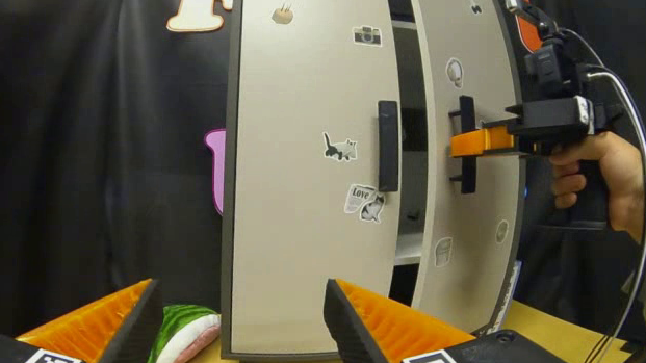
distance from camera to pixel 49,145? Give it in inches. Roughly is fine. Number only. 20
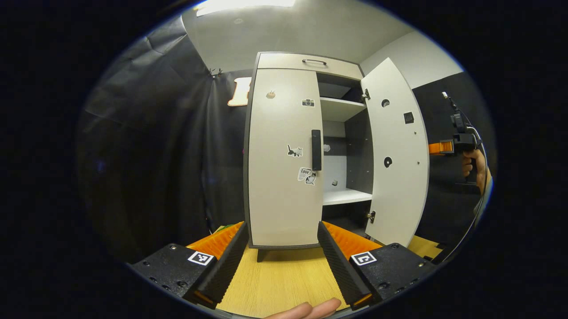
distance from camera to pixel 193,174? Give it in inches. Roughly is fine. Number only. 29
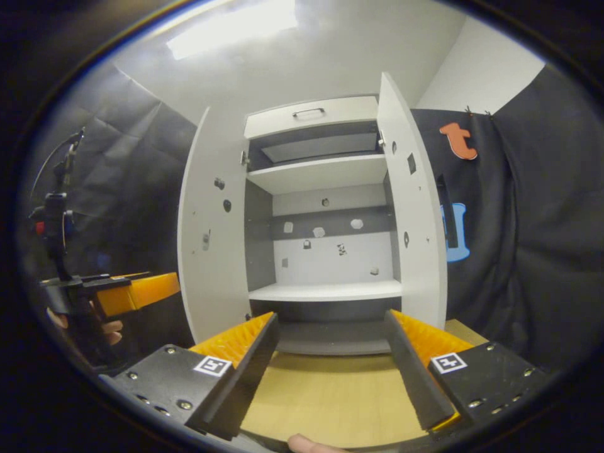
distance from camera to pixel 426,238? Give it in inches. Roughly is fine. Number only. 12
